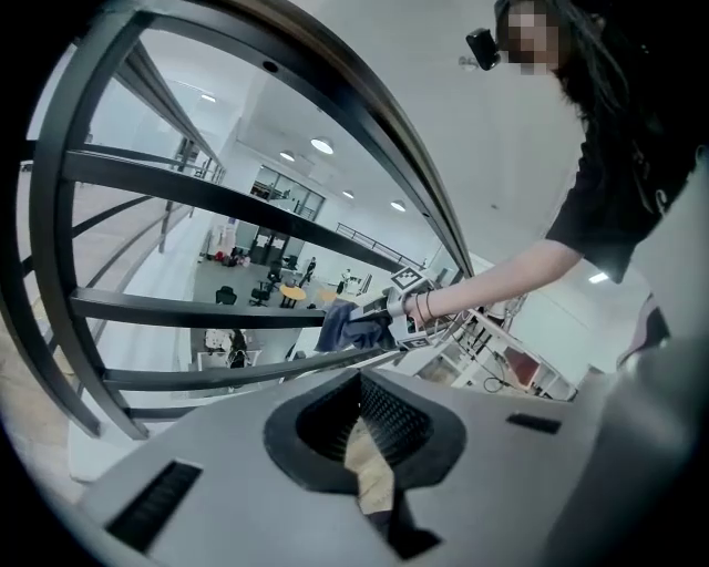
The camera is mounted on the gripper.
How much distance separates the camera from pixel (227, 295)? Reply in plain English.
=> 3479mm or so.
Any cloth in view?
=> yes
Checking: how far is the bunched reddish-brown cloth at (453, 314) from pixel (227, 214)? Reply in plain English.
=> This image doesn't seem to have a bunched reddish-brown cloth in it.
